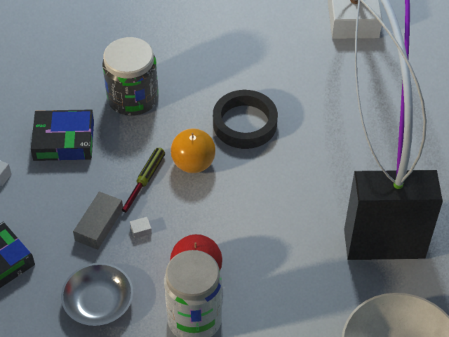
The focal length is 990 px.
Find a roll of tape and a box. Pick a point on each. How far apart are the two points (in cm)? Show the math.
Roll of tape: at (245, 100), depth ≈ 158.2 cm
Box: at (62, 135), depth ≈ 151.6 cm
Difference across the image ≈ 28.7 cm
Depth difference = 158.2 - 151.6 = 6.6 cm
Total distance = √(difference across the image² + depth difference²) = √(28.7² + 6.6²) = 29.4 cm
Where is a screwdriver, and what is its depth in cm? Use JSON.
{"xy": [145, 175], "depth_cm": 148.5}
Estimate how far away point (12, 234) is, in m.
1.406
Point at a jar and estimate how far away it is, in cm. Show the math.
Location: (193, 294)
Edge pixels: (165, 293), (221, 293)
Size in pixels = 221 - 165 = 56 px
Physical size ≈ 7.2 cm
Distance from the camera = focal length × physical size / size in pixels = 990 × 7.2 / 56 = 127.3 cm
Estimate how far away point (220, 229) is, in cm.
144.7
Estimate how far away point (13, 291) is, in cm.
138.3
